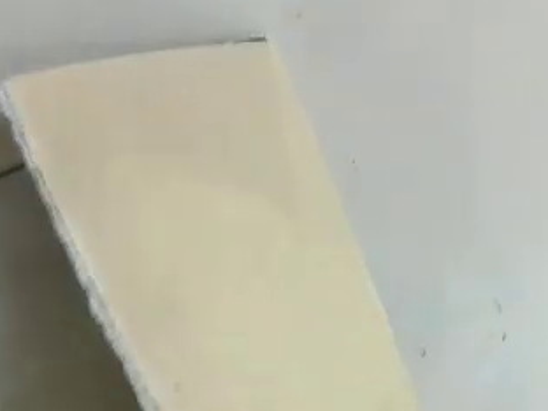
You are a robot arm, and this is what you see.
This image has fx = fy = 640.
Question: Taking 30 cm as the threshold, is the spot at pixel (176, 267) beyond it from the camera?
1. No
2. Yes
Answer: 1. No

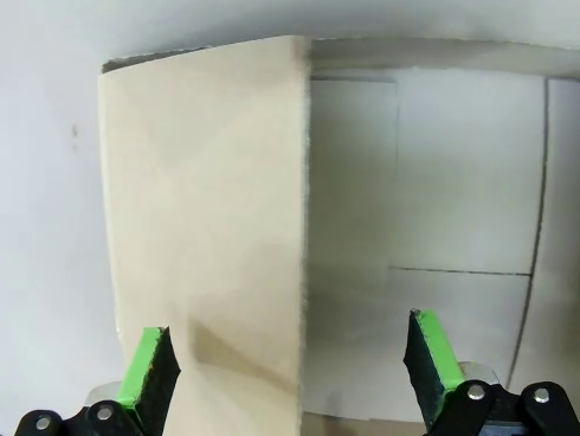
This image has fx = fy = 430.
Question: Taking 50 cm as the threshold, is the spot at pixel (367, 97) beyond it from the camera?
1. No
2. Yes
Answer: 1. No

